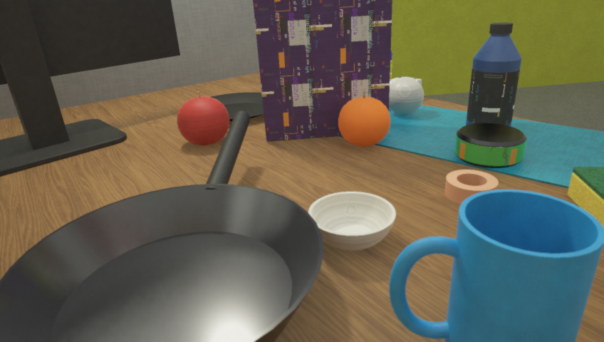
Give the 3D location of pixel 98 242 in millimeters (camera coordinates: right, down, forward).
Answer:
(-189, 66, 385)

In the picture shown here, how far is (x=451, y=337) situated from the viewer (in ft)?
0.828

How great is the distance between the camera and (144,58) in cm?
77.4

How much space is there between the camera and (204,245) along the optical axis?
402mm

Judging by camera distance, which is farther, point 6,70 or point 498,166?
point 6,70

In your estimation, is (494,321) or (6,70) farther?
(6,70)

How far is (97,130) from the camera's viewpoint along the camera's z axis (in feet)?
2.435

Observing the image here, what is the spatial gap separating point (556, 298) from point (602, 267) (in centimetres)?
19.4

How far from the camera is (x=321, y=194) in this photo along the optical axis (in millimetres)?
494

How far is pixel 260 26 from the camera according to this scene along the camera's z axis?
0.592 metres

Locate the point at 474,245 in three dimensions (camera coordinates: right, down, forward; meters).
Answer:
(0.089, 0.039, 0.215)

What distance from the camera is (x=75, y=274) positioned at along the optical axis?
358 mm

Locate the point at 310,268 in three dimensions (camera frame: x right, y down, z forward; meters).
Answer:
(0.007, 0.073, 0.311)

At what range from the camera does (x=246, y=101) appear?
891 millimetres

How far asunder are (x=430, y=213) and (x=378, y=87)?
0.867 feet

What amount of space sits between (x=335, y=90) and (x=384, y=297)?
0.381 metres

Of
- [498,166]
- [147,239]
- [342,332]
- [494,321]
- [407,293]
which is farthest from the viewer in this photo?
[498,166]

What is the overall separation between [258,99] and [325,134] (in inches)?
10.85

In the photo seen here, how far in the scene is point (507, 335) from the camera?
21.7 centimetres

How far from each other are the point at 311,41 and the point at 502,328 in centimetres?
48.2

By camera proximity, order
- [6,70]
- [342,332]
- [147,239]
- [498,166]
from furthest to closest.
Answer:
[6,70], [498,166], [147,239], [342,332]

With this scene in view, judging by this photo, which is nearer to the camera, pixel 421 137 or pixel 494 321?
pixel 494 321

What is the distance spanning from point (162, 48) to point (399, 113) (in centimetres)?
46.2
